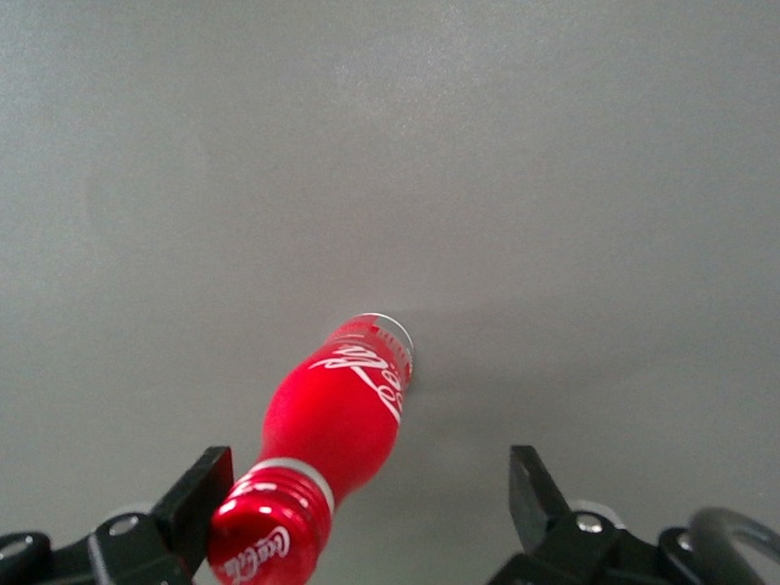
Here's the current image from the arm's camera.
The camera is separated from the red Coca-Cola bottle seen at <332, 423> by 0.149 m.
